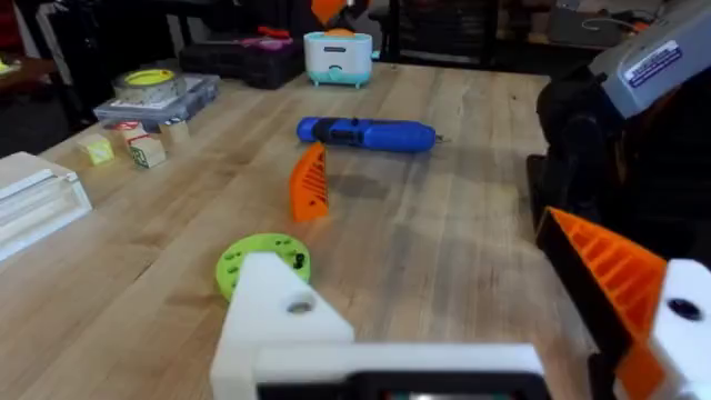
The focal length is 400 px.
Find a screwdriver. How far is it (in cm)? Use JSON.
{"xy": [367, 135], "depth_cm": 57.8}
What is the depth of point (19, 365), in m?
0.321
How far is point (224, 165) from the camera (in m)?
0.573
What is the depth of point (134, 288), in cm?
38.6
